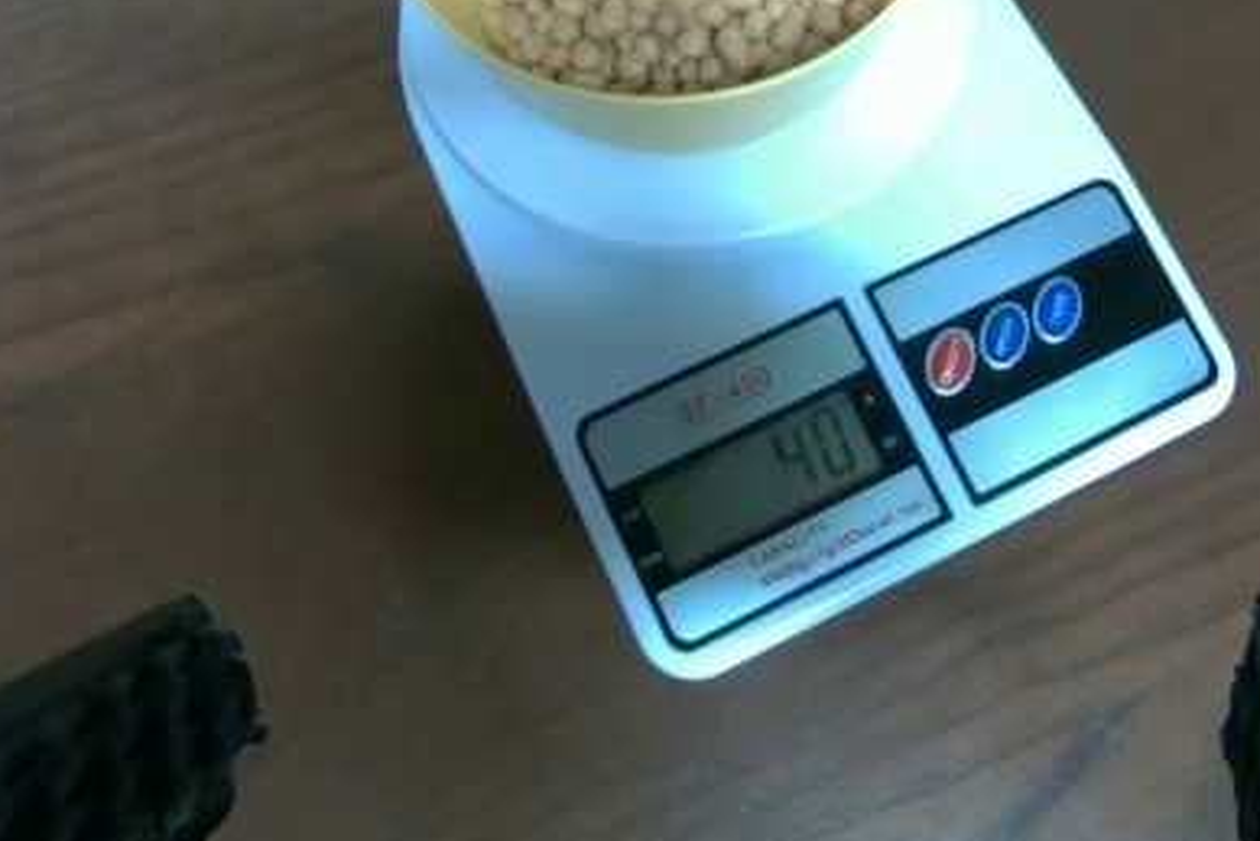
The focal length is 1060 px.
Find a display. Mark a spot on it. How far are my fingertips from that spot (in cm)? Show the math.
Where the fingertips would meet: pixel (739, 680), depth ≈ 9.5 cm
Display: pixel (800, 456), depth ≈ 23.5 cm
Ahead = object depth − fingertip depth = 23.5 − 9.5 = 14.0 cm
Right of the fingertips ≈ 1.2 cm
Down from the fingertips ≈ -0.1 cm
Distance = √(ahead² + right² + down²) = √(14.0² + 1.2² + (-0.1)²) = 14.1 cm
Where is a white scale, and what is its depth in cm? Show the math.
Location: (858, 326)
Opposite edges: (513, 360), (1065, 84)
Span in pixels = √((1065 − 513)² + (360 − 84)²) = 617 px
Real span ≈ 15.1 cm
Distance from the camera = focal length × real span ÷ span in pixels = 1060 × 15.1 ÷ 617 = 25.9 cm
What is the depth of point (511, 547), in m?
0.24
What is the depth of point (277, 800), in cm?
22.6
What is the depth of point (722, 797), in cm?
22.7
